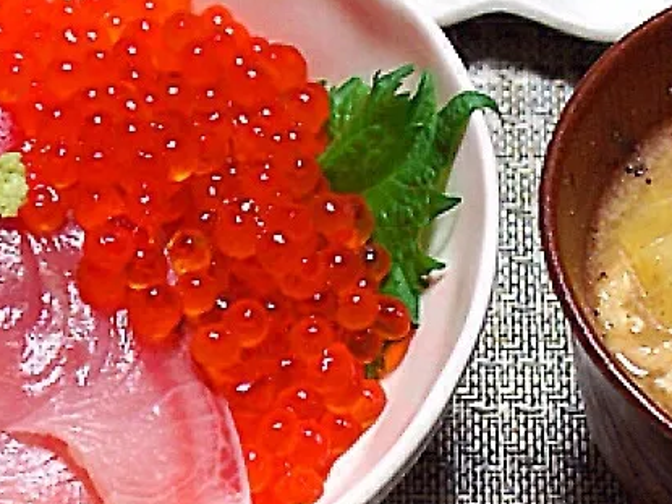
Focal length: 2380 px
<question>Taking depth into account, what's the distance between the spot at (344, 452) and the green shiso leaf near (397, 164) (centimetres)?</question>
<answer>5.4 cm.</answer>
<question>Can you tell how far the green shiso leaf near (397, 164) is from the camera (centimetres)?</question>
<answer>43.6 cm.</answer>
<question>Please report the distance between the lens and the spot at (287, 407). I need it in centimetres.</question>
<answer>41.8 cm.</answer>
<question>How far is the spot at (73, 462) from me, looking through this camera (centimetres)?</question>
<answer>41.0 cm.</answer>
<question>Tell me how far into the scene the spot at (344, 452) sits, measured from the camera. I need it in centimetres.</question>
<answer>42.3 cm.</answer>
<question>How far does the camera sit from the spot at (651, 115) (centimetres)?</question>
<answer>43.7 cm.</answer>
